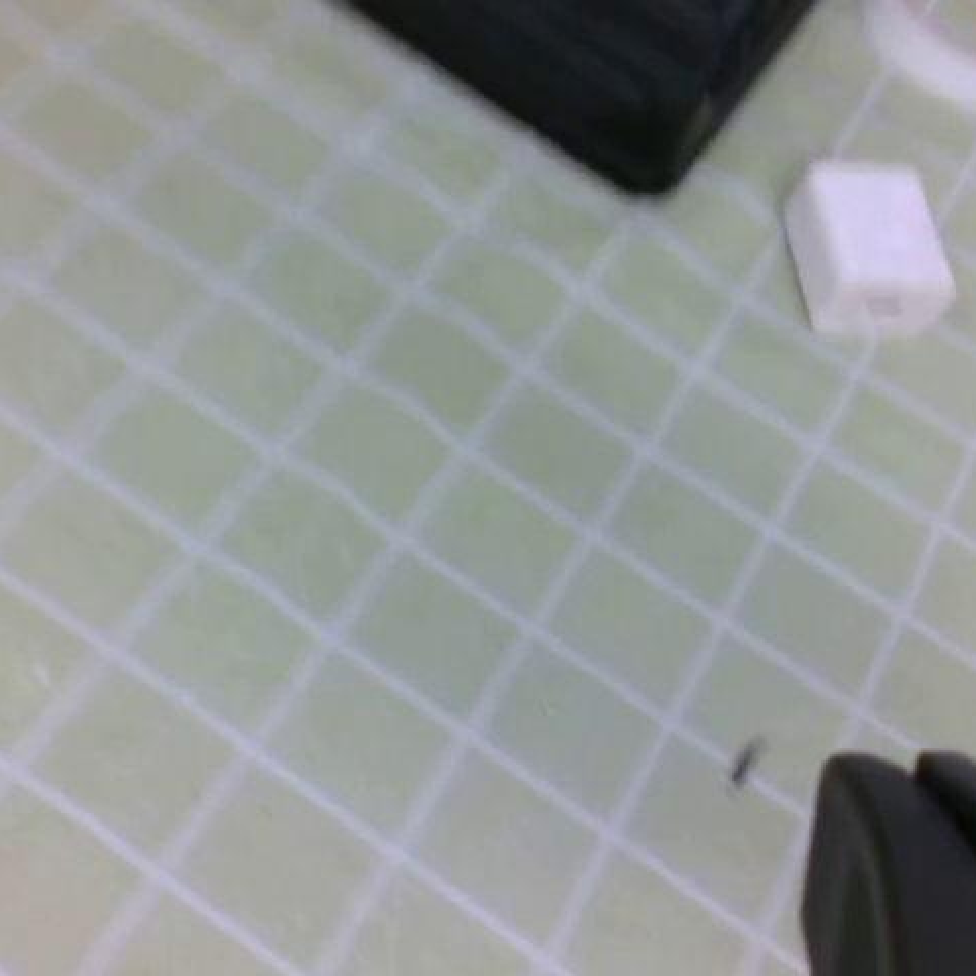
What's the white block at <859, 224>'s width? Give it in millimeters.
Maybe 51 mm.
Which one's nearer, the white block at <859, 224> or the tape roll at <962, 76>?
That's the white block.
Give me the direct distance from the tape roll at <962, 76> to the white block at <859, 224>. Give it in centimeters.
My estimate is 13.5 cm.
